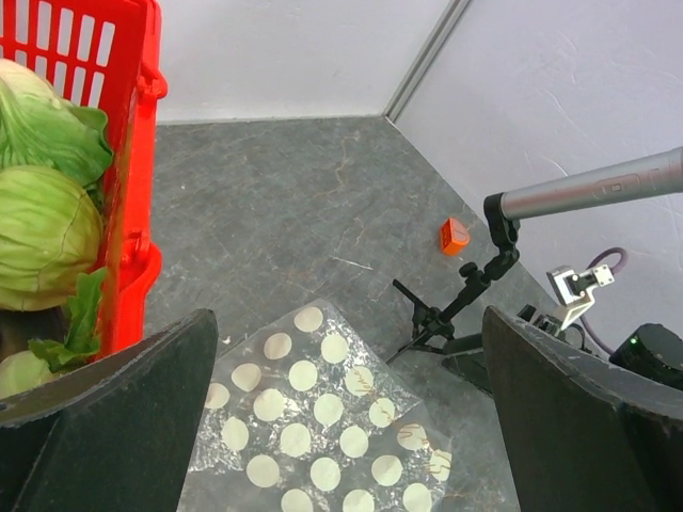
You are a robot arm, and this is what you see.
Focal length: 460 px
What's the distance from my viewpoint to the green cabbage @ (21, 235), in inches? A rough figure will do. 11 inches
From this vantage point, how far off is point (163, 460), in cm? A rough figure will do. 11 centimeters
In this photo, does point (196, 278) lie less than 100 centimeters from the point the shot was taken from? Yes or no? yes
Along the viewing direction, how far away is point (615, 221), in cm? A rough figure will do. 78 centimeters
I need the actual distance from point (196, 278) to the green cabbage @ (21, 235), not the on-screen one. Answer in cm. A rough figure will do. 27 centimeters
